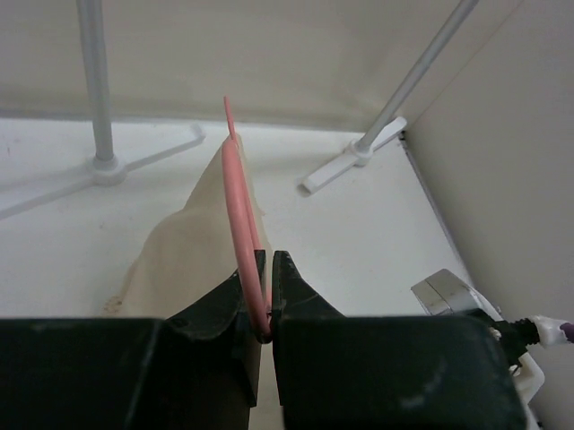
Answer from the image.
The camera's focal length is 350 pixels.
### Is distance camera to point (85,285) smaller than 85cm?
Yes.

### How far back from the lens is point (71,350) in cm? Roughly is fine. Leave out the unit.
3

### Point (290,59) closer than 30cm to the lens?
No.

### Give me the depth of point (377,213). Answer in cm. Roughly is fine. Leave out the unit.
73

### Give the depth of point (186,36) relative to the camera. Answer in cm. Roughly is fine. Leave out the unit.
55

